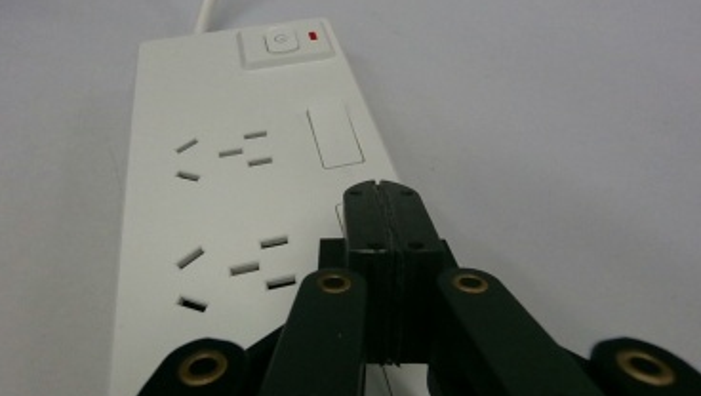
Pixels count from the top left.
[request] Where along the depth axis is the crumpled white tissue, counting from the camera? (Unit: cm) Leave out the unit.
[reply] Crumpled white tissue not visible.
[request] The surface at (576, 67) is how far from the camera? (Unit: cm) Leave out the unit.
[reply] 20.8
[request] How far off is the switch from whoever took this picture? (Unit: cm) Leave out the unit.
[reply] 16.9
[request] Give the depth of the strip at pixel (216, 198) relative to the camera. (Unit: cm) Leave out the unit.
[reply] 12.5
